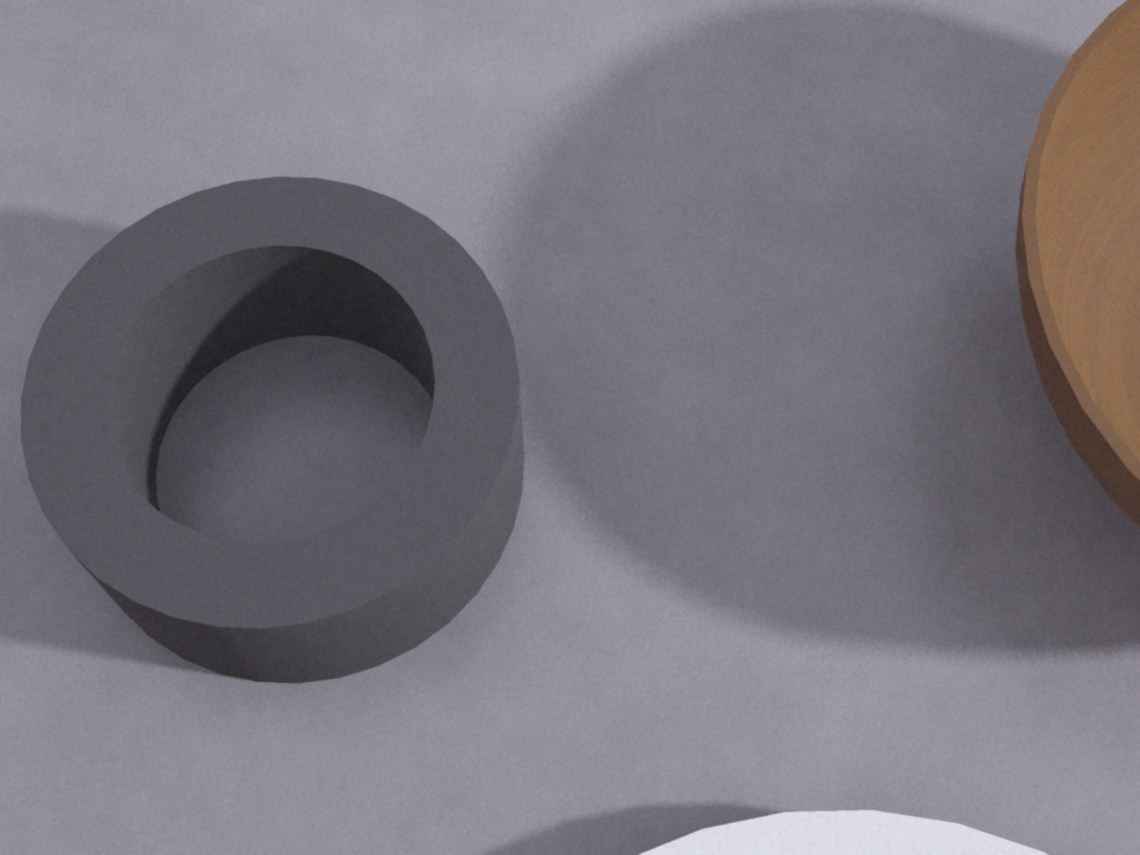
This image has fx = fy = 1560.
How much distance separates the camera from the spot at x=520, y=482? (in mm)
=> 393 mm
Compute the norm of the vector from the spot at x=919, y=145 to the spot at x=136, y=313. (in mm)
=> 222 mm
Can you tell how far the spot at x=67, y=429 is from the camera? (in mm)
=> 358 mm
Estimate how far the spot at x=1095, y=221 lies from the spot at x=67, y=429 in the physical scene. (in mm)
=> 264 mm
Estimate the camera's range to the spot at x=1003, y=454. (in mm)
=> 408 mm
